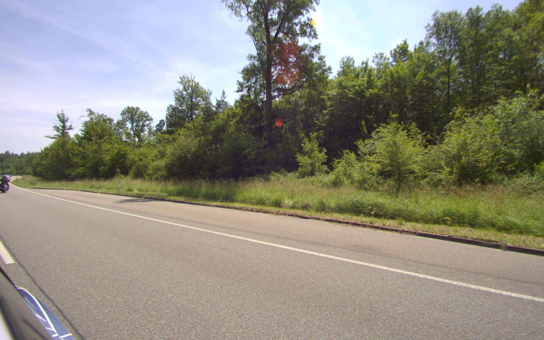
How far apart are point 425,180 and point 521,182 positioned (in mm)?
3518

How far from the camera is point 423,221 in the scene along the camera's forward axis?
9.53 meters

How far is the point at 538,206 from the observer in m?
8.48

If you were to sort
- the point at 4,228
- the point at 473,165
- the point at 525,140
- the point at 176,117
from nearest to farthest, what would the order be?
the point at 4,228, the point at 473,165, the point at 525,140, the point at 176,117

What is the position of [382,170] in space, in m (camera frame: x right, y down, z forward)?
(6.72, 0.01, 17.37)

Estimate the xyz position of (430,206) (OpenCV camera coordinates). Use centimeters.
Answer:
(535, 121, 970)

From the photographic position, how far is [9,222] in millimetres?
9388

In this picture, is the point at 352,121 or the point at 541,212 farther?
the point at 352,121

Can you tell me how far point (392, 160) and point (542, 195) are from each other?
5.84 metres

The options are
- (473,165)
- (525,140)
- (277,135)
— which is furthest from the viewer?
(277,135)

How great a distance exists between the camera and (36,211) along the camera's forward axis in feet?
39.5

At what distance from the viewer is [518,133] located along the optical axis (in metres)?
14.3

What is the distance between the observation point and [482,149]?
40.4 feet

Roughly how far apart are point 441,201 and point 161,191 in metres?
20.1

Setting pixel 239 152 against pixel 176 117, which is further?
pixel 176 117

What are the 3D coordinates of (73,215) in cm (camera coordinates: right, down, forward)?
(-752, 168, 1070)

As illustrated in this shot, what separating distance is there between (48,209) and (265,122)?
94.5ft

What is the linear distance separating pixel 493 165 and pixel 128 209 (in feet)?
51.8

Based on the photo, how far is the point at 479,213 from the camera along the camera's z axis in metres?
8.63

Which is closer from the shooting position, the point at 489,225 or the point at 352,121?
the point at 489,225

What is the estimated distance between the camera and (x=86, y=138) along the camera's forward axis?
1810 inches

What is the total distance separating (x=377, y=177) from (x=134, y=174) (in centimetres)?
2902

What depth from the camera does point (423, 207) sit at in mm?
9972
